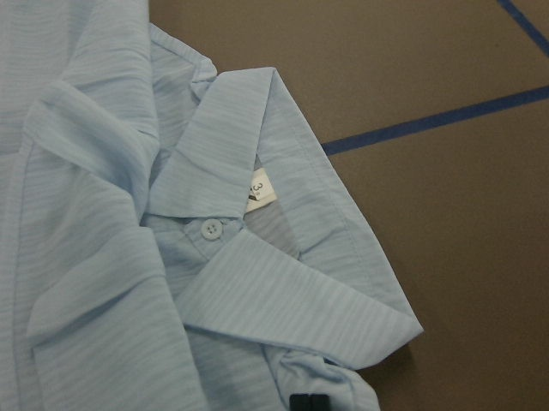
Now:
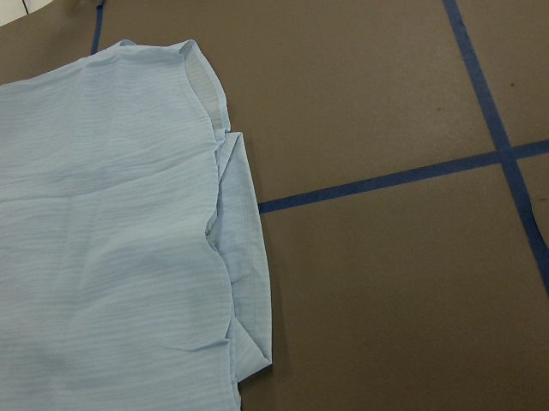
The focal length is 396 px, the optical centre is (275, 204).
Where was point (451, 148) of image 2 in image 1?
[522, 78]
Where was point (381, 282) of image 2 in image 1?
[512, 213]
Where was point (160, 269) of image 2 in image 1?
[200, 239]
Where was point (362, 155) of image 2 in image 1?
[431, 88]
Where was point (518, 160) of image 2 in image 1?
out of view
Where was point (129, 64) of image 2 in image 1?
out of view
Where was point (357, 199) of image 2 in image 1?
[445, 131]
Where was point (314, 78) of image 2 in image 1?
[343, 19]
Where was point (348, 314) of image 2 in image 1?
[490, 254]
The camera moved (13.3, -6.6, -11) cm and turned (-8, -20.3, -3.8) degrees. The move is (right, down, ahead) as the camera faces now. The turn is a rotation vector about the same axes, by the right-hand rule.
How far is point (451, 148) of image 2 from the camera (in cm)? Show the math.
Same point in image 1: (522, 78)
Lens distortion: small
Without the rotation = (522, 78) rotated by (8, 20.3, 3.8) degrees = (836, -23)
Disparity in x = 836 − 451 = 385 px
Pixels from centre = 836 − 275 = 561 px
Depth = (focal length × move right − pixels from centre × move ahead) / disparity = (396 × 13.3 − 561 × (-11)) / 385 = (5266.8 − (-6171)) / 385 = 11437.8 / 385 = 29.7 cm
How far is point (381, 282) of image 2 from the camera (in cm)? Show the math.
Same point in image 1: (512, 213)
Lens distortion: small
Without the rotation = (512, 213) rotated by (8, 20.3, 3.8) degrees = (770, 177)
Disparity in x = 770 − 381 = 389 px
Pixels from centre = 770 − 275 = 495 px
Depth = (focal length × move right − pixels from centre × move ahead) / disparity = (396 × 13.3 − 495 × (-11)) / 389 = (5266.8 − (-5445)) / 389 = 10711.8 / 389 = 27.5 cm
